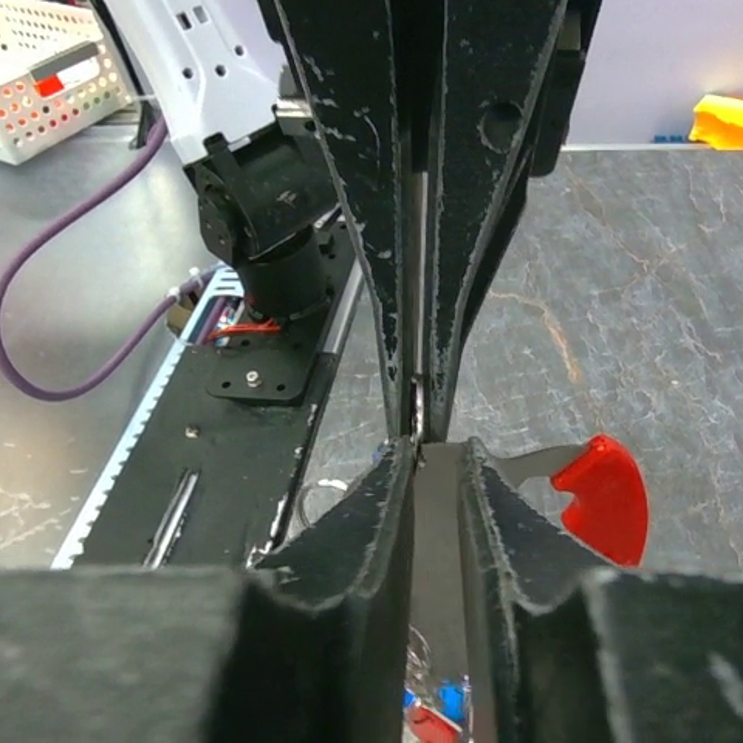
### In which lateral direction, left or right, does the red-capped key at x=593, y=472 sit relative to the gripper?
right

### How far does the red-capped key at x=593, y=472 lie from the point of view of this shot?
approx. 18.3cm

